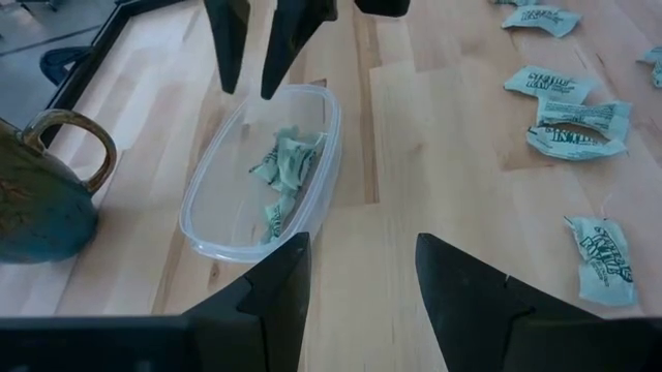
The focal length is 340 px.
sideways offset of the bin at pixel (x=212, y=196) from fingertips: 11.8cm to the left
